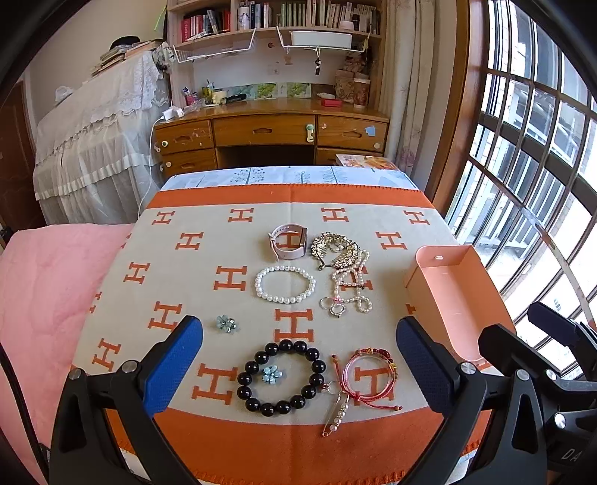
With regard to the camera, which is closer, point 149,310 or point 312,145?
point 149,310

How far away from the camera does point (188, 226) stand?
397 millimetres

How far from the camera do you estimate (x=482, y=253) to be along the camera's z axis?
3.881 ft

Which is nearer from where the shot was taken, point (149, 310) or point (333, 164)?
point (149, 310)

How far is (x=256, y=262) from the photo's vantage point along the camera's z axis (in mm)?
335

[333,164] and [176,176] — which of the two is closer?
[176,176]

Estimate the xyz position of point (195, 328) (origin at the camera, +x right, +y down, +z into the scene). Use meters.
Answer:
(-0.050, 0.037, 0.101)

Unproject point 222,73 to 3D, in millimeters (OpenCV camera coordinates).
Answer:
(-488, -1182, 1109)

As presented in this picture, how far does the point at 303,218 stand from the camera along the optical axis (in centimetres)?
41.1

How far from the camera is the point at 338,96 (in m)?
1.15

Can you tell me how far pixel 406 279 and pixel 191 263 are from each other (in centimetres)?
32.3

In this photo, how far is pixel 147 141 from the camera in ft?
3.16

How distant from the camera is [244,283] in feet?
1.01

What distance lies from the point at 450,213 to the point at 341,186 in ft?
2.24

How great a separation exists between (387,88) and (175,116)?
1087 mm

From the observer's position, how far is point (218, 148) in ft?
3.36

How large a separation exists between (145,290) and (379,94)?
129.3 cm
